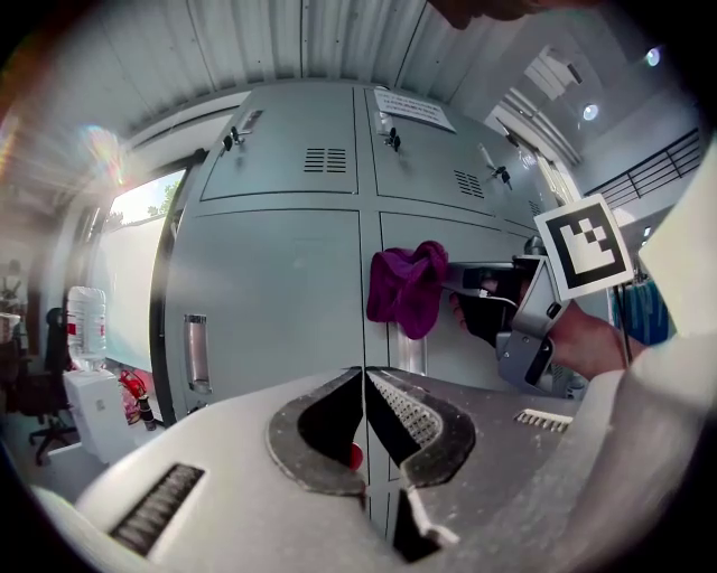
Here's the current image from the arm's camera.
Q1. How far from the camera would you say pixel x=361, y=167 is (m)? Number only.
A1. 0.247

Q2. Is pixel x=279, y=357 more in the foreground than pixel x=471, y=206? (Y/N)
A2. Y

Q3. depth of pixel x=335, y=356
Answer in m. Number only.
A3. 0.194

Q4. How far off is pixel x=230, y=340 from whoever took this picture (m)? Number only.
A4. 0.175

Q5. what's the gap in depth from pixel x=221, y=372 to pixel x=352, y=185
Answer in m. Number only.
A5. 0.073

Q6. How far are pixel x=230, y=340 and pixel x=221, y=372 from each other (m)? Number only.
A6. 0.045

